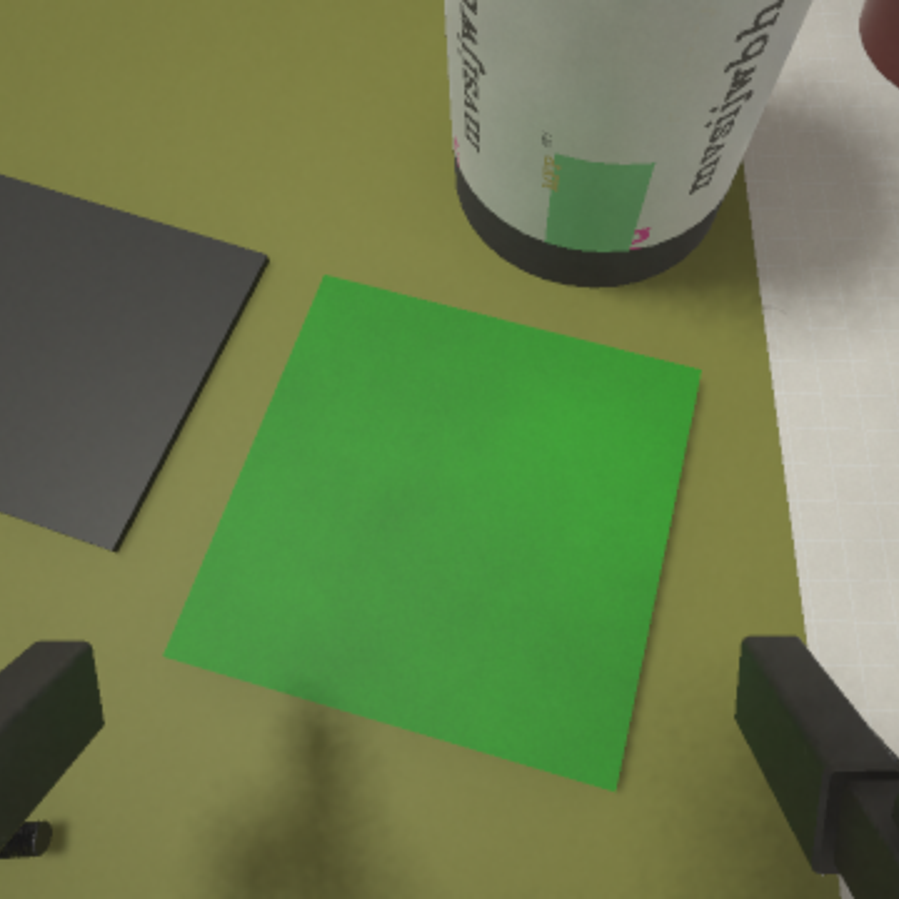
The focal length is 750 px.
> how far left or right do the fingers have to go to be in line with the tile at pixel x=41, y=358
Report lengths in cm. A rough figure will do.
Left by 9cm
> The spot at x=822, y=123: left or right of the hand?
Right
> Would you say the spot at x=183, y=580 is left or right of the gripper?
Left
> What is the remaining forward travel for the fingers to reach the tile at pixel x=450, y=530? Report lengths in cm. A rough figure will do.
Around 6cm
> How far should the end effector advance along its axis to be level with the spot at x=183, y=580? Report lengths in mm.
Around 60mm
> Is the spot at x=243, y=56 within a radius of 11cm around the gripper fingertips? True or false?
False
